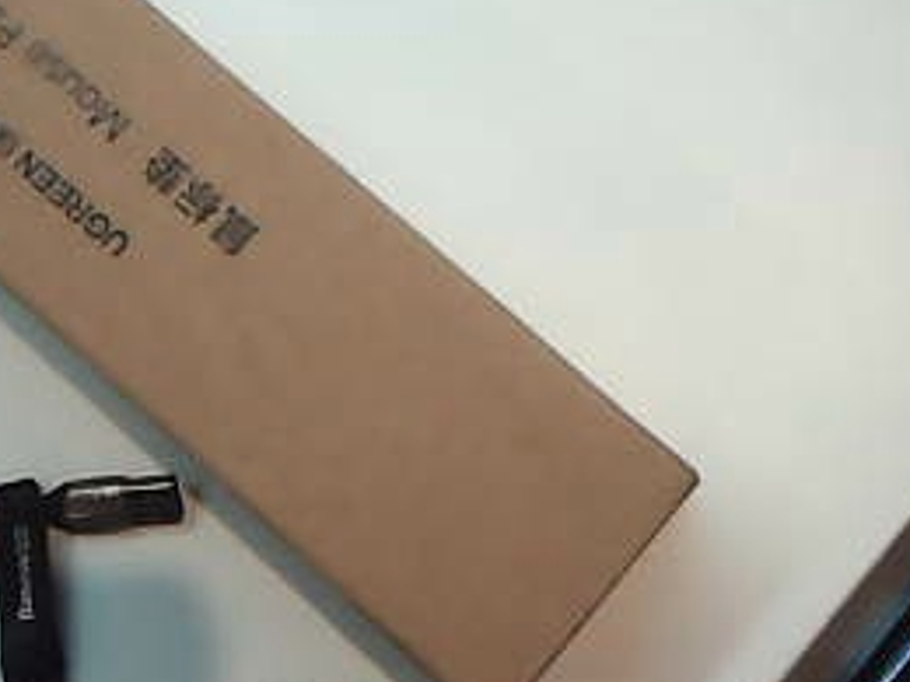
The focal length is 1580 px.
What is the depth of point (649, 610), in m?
0.385
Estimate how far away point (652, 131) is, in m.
0.411
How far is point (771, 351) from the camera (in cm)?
39.8
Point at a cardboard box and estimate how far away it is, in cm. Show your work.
Pixel: (89, 155)
Opposite edges: (6, 289), (208, 56)
Size in the image = sqrt((208 - 6)**2 + (289 - 56)**2) = 308 px
True size ~ 6.5 cm
Distance = focal length * true size / size in the image = 1580 * 6.5 / 308 = 33.3 cm
